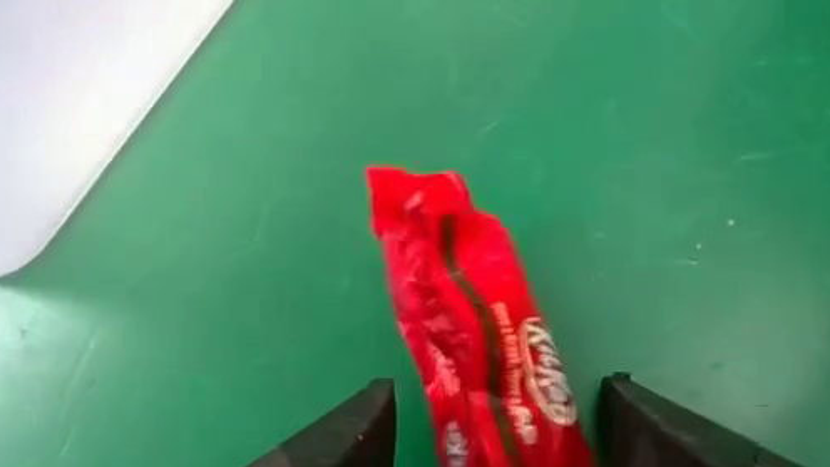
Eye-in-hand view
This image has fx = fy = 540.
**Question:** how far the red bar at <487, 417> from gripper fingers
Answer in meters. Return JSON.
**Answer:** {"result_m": 0.017}

